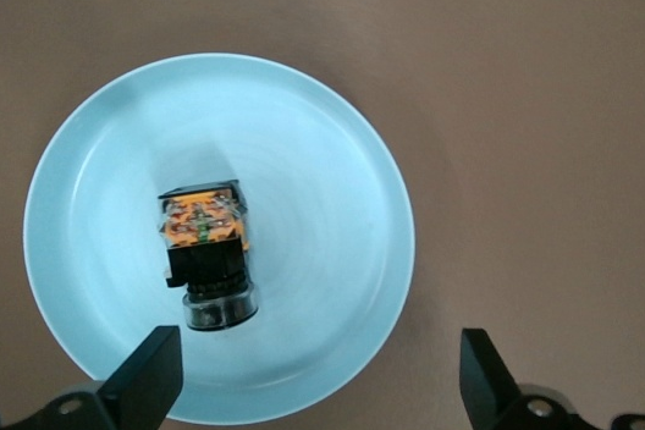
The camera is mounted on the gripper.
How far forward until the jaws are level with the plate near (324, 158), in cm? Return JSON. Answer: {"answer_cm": 8.3}
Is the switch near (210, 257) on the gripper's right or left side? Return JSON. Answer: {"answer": "left"}
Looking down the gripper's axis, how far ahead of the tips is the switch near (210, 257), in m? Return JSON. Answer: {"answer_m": 0.055}
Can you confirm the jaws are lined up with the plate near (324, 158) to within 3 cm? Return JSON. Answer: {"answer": false}
